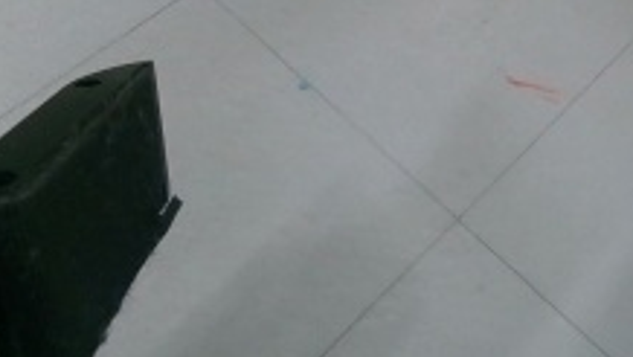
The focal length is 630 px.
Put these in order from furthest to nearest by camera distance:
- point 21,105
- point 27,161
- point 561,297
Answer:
point 21,105 > point 561,297 > point 27,161

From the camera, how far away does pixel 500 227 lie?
0.466 ft

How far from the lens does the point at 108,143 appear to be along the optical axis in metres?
0.09

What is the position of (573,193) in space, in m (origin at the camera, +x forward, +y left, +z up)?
(0.145, -0.061, -0.003)

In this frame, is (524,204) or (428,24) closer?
(524,204)

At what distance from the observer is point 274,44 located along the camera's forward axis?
6.43 inches

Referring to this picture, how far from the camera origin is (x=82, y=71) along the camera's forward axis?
0.526ft

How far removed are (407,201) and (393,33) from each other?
1.89 inches

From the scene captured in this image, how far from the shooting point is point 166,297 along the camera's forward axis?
0.448 ft

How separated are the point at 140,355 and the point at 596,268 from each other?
10.0 centimetres

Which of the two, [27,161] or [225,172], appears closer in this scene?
[27,161]

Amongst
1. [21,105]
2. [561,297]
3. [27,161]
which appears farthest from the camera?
[21,105]

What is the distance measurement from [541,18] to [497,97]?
29 millimetres

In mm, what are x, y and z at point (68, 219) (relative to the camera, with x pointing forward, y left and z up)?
(77, 29, -5)

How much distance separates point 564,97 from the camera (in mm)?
156

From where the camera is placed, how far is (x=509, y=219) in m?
0.14

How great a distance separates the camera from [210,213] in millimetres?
144

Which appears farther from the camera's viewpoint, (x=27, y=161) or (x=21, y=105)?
(x=21, y=105)

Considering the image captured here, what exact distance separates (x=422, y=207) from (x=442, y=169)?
11 millimetres

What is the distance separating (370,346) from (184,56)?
3.35 inches

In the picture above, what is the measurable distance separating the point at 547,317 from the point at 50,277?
0.10 m

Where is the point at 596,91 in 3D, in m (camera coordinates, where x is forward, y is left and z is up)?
(0.156, -0.072, 0.022)

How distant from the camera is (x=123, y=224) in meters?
0.09
